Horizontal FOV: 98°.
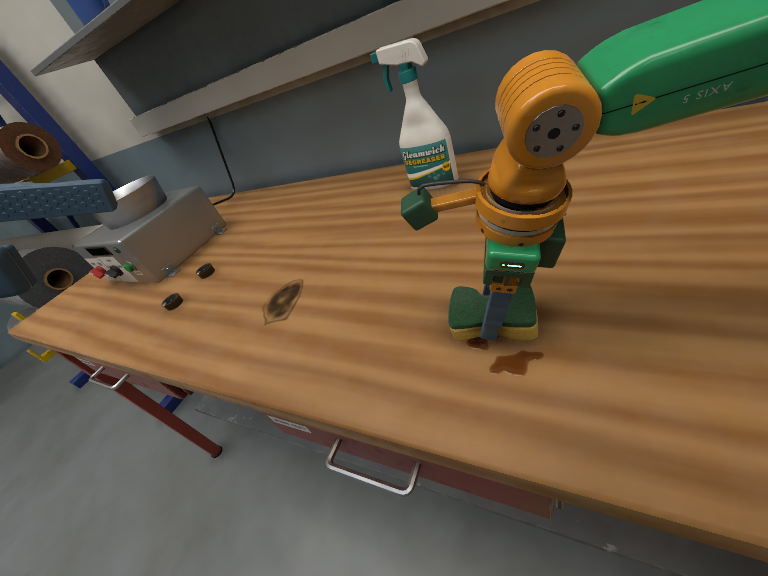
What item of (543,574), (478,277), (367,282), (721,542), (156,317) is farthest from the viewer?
(543,574)

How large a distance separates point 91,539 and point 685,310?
2050 mm

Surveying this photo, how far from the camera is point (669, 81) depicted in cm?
17.2

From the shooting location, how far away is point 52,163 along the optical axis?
1188 millimetres

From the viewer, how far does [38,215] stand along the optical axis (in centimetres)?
18.8

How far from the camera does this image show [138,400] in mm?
1165

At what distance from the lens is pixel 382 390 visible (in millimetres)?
384

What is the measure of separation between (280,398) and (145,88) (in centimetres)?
116.1

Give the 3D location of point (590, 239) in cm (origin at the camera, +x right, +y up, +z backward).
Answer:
(28.2, 6.6, -45.5)

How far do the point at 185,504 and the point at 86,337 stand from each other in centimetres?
96.0

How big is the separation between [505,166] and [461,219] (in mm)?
373

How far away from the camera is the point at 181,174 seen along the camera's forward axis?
130.1 centimetres

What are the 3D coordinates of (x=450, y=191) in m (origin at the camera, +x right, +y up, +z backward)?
(0.138, 0.200, -0.688)

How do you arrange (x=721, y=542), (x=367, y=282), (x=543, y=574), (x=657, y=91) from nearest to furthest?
(x=657, y=91) < (x=721, y=542) < (x=367, y=282) < (x=543, y=574)

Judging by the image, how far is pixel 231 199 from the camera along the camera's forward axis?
1.175 meters

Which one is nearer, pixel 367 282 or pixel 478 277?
pixel 478 277

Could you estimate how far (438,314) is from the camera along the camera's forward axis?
44.3 centimetres

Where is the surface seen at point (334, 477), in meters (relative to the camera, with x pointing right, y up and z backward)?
(-0.180, -0.688, -1.208)

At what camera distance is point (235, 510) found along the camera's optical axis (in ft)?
4.060

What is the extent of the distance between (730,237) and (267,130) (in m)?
1.062

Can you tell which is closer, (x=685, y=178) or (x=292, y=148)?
(x=685, y=178)
